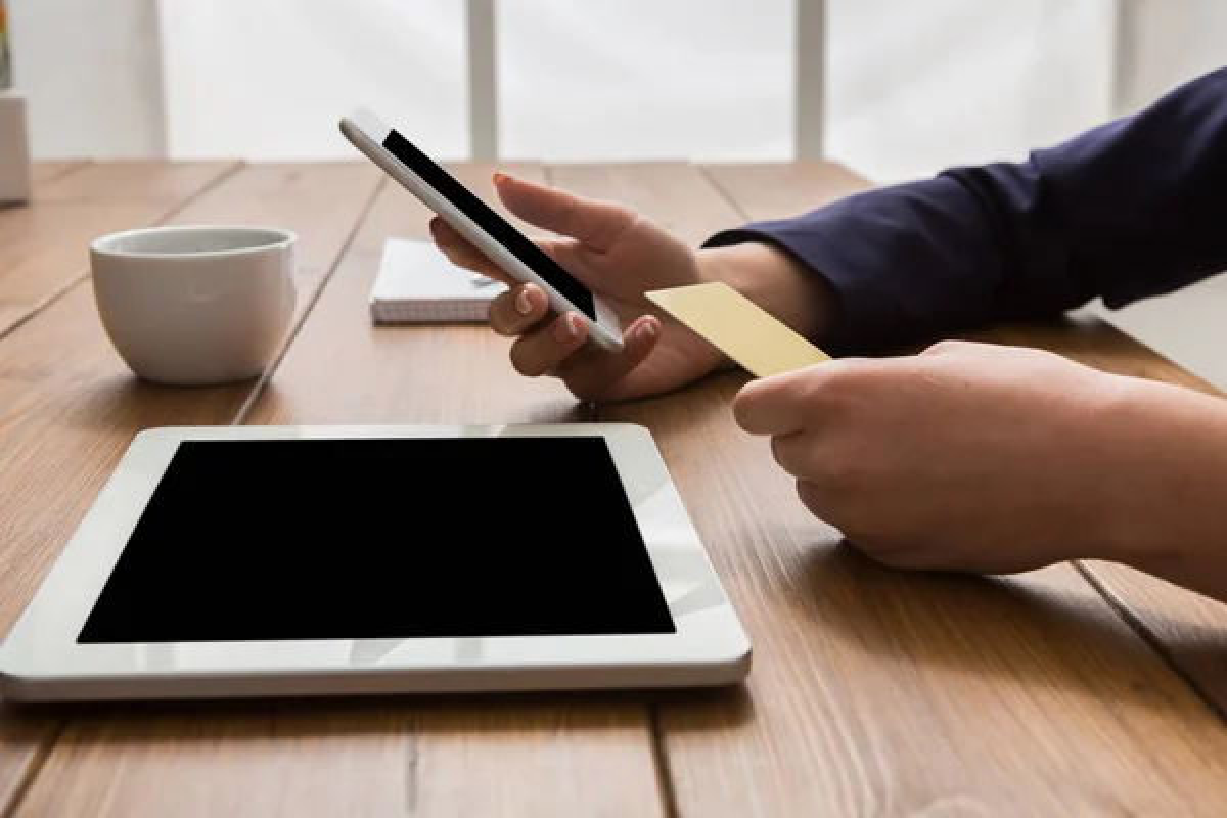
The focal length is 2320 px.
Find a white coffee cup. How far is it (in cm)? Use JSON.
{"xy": [197, 299], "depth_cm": 95.5}
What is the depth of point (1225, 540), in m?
0.722
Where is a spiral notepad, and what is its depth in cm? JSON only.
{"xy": [428, 287], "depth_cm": 113.9}
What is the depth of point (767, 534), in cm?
79.5
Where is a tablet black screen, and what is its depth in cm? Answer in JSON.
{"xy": [381, 544], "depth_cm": 73.6}
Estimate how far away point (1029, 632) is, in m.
0.720
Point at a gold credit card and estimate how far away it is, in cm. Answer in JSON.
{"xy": [739, 328], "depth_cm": 81.3}
